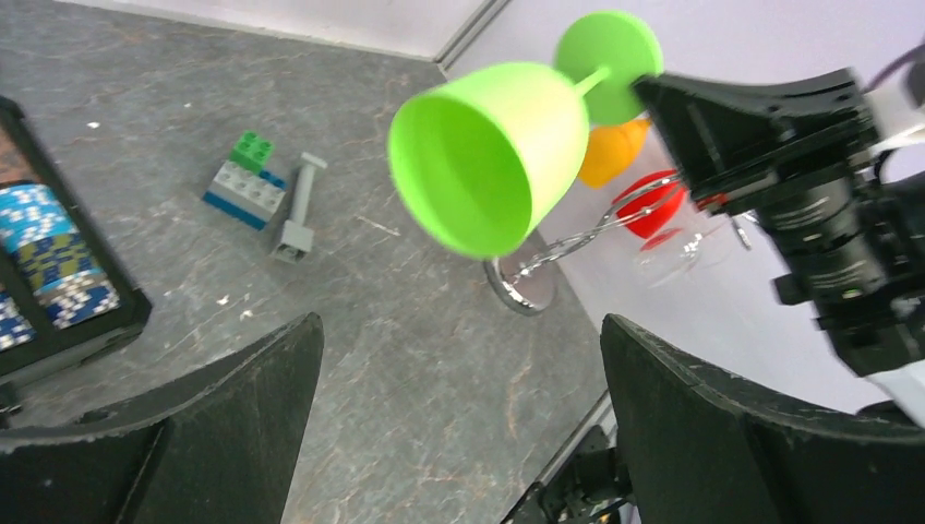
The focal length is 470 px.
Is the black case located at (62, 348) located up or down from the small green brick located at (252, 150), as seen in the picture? down
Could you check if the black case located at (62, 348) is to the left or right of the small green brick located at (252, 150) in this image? left
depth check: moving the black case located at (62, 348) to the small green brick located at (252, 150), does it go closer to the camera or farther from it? farther
